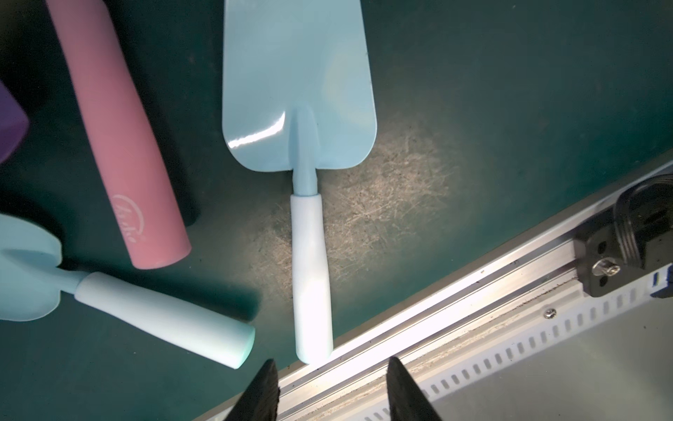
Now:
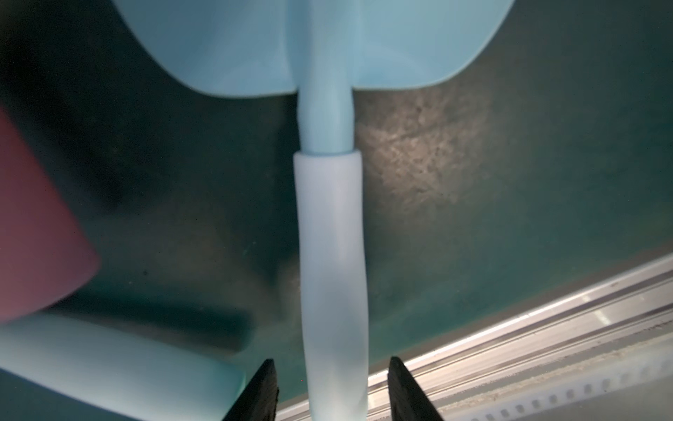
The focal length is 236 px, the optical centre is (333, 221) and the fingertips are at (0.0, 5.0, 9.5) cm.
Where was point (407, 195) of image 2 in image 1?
[348, 216]
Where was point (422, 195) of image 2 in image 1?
[356, 216]
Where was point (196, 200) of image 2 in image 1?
[237, 218]
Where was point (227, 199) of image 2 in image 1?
[254, 218]
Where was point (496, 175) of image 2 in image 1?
[393, 206]
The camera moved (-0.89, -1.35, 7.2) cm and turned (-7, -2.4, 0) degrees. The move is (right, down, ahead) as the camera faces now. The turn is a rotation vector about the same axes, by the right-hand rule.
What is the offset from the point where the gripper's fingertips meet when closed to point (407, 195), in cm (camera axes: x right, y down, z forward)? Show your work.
Same point in image 1: (348, 216)
Lens distortion: small
With the camera's turn undone = (348, 216) rotated by (7, 2.4, 0) degrees = (358, 187)
Parallax in x = 358 - 407 = -49 px
Pixels from centre = 358 - 333 = 25 px
Depth = (focal length * move right - pixels from centre * move ahead) / parallax = (236 * (-0.89) - 25 * 7.2) / (-49) = (-210.04 - 180) / (-49) = -390.04 / (-49) = 8.0 cm
Right of the camera = (x - centre x) * depth / focal length = (407 - 333) * 8.0 / 236 = 2.5 cm
Down from the camera = (y - centre y) * depth / focal length = (195 - 221) * 8.0 / 236 = -0.9 cm
Offset = (right, down, depth) - fingertips = (2.5, -0.9, 8.0) - (0.0, 5.0, 9.5) = (2.5, -5.9, -1.5) cm
Is that point where the fingertips would close? no
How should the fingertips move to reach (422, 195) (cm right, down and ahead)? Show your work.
Same point in image 1: (356, 216)
Lens distortion: small
With the camera's turn undone = (356, 216) rotated by (7, 2.4, 0) degrees = (366, 187)
Parallax in x = 366 - 422 = -56 px
Pixels from centre = 366 - 333 = 33 px
Depth = (focal length * move right - pixels from centre * move ahead) / parallax = (236 * (-0.89) - 33 * 7.2) / (-56) = (-210.04 - 237.6) / (-56) = -447.64 / (-56) = 8.0 cm
Right of the camera = (x - centre x) * depth / focal length = (422 - 333) * 8.0 / 236 = 3.0 cm
Down from the camera = (y - centre y) * depth / focal length = (195 - 221) * 8.0 / 236 = -0.9 cm
Offset = (right, down, depth) - fingertips = (3.0, -0.9, 8.0) - (0.0, 5.0, 9.5) = (3.0, -5.9, -1.5) cm
Is that point where the fingertips would close? no
